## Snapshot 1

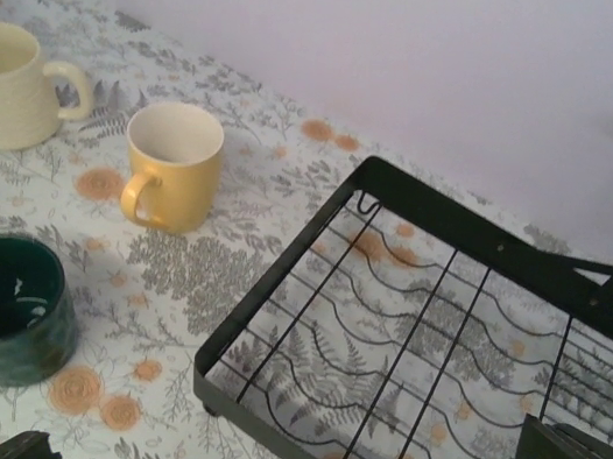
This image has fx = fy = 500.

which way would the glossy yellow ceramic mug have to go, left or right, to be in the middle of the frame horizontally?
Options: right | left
right
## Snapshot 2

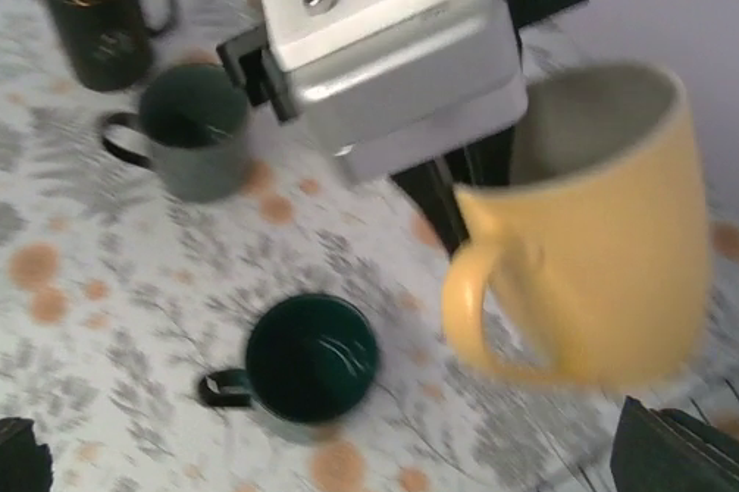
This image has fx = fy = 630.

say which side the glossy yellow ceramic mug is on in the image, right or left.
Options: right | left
right
